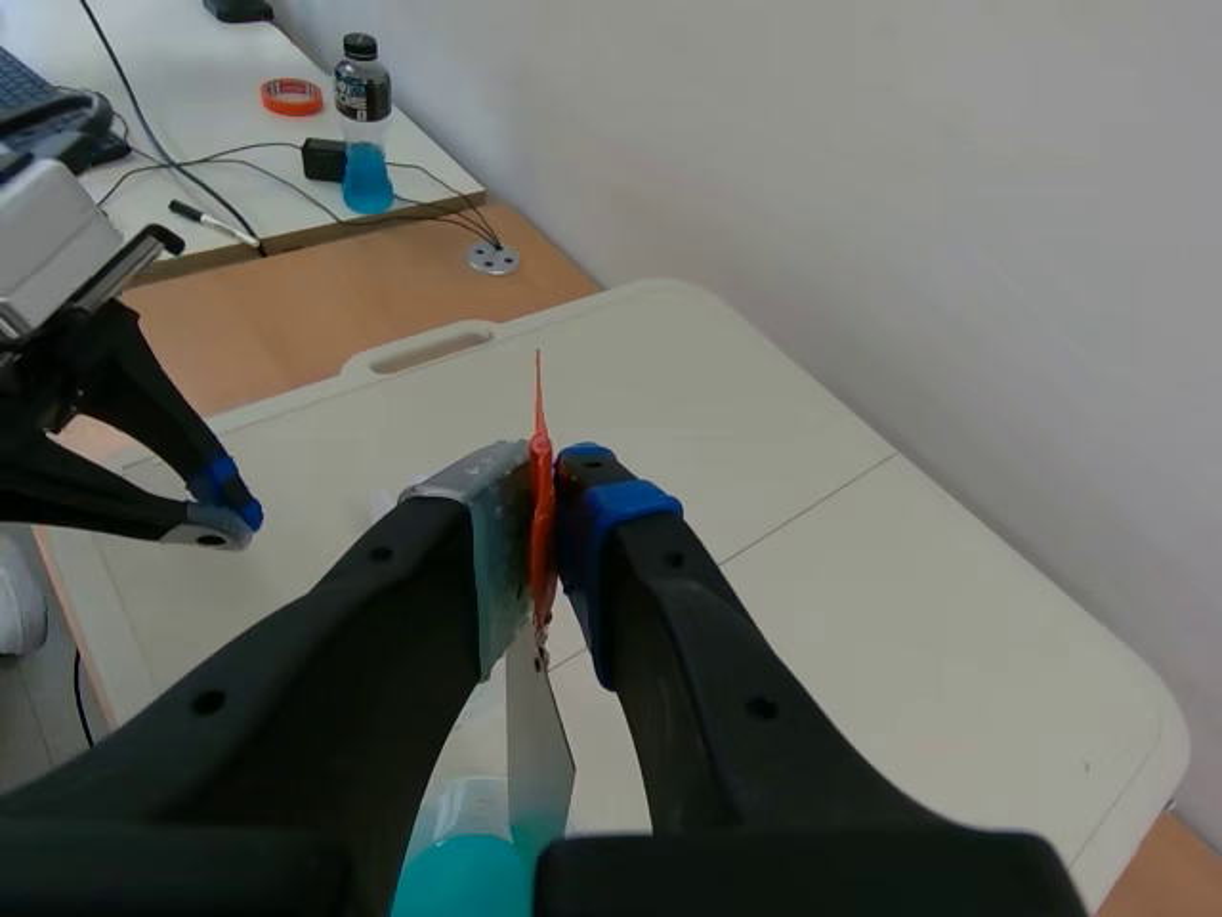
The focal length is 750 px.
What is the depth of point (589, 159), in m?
0.99
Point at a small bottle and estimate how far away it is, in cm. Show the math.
Position in the image: (363, 81)
Endpoints: (343, 123), (389, 122)
Apparent size = √((389 − 343)² + (123 − 122)²) = 46 px
Actual size ≈ 6.2 cm
Depth = focal length × actual size ÷ apparent size = 750 × 6.2 ÷ 46 = 101.1 cm
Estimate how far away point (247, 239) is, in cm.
97.1
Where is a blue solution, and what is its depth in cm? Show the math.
Position in the image: (367, 182)
Endpoints: (367, 144), (367, 213)
Apparent size = 213 − 144 = 69 px
Actual size ≈ 9.4 cm
Depth = focal length × actual size ÷ apparent size = 750 × 9.4 ÷ 69 = 102.2 cm
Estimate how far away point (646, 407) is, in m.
0.59
